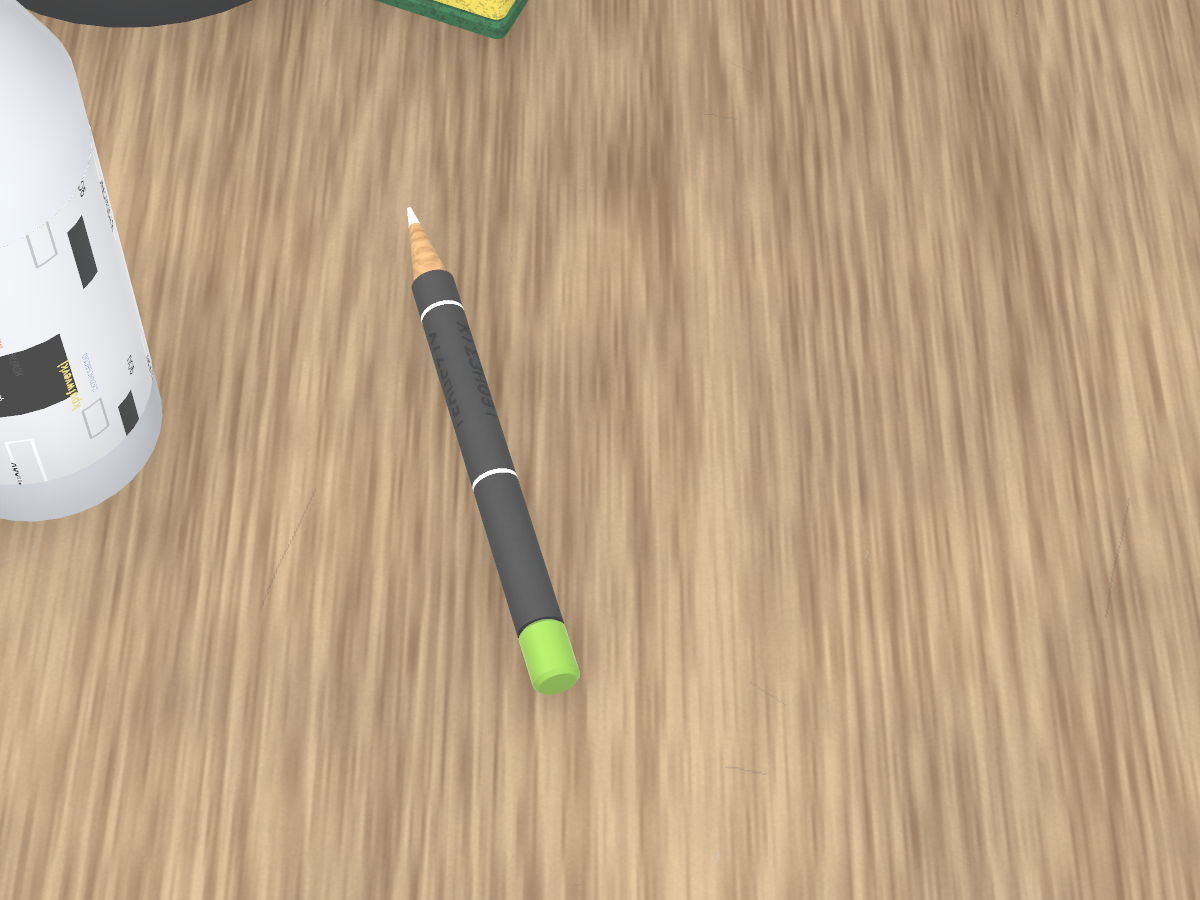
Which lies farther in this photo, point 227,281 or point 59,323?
point 227,281

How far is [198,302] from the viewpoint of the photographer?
509 millimetres

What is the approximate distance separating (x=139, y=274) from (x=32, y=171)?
0.121 meters

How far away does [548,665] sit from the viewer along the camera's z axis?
1.456ft

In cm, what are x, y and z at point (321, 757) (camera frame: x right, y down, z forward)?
(-5.8, 6.4, 44.2)

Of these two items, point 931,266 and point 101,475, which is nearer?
point 101,475

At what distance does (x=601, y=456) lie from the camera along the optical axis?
0.486 meters

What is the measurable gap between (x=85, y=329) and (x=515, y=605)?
0.106m

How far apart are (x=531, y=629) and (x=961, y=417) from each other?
0.117 metres

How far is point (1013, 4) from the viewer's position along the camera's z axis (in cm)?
57.0

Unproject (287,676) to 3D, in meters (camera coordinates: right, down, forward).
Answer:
(-0.066, 0.048, 0.453)

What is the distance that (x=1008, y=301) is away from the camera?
1.683 feet

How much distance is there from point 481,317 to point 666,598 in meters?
0.088

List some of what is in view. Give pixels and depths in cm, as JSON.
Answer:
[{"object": "pen", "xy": [491, 472], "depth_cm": 47.0}]

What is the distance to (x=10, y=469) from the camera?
17.96 inches

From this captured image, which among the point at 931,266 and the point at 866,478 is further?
the point at 931,266

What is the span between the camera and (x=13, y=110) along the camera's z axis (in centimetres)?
38.7

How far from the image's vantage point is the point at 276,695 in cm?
45.0
